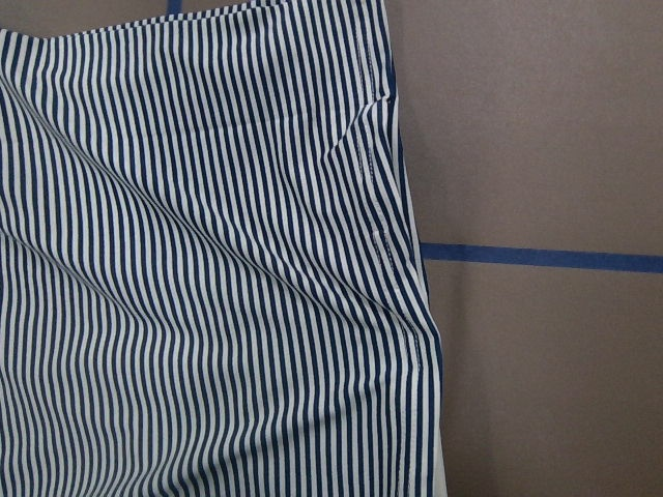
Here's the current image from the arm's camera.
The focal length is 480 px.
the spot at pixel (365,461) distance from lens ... 0.280 m
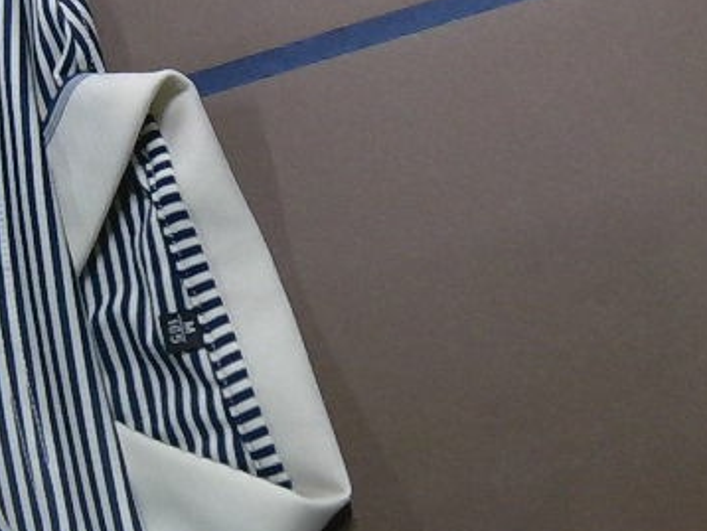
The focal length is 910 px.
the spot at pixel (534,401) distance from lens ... 0.303 m
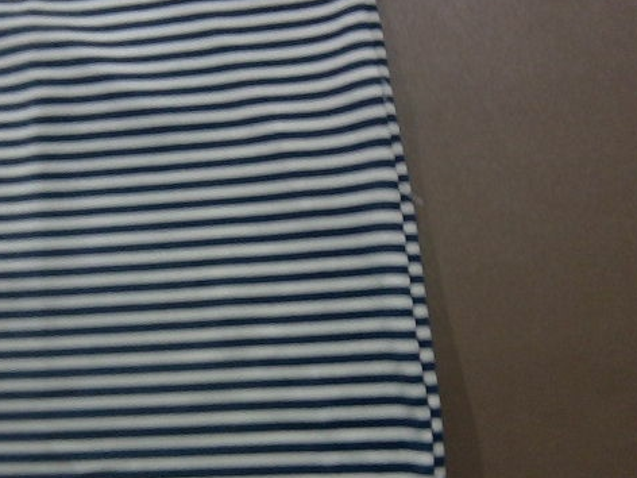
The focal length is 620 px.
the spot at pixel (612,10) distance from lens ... 0.199 m
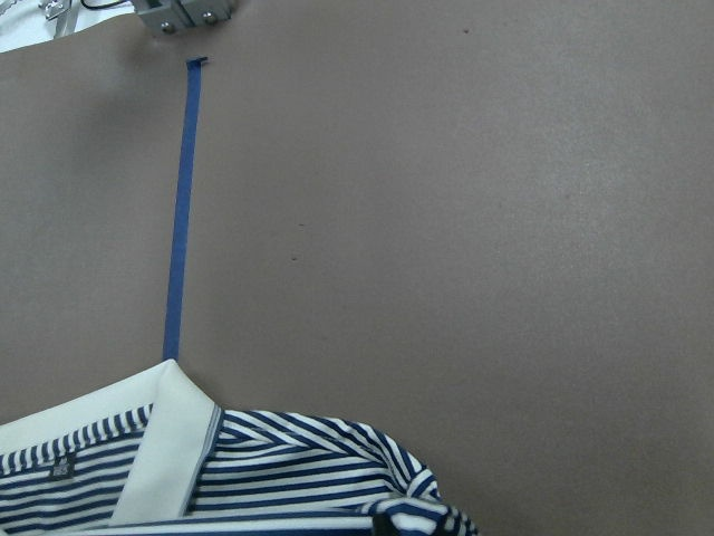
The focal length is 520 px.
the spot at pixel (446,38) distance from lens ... 0.322 m
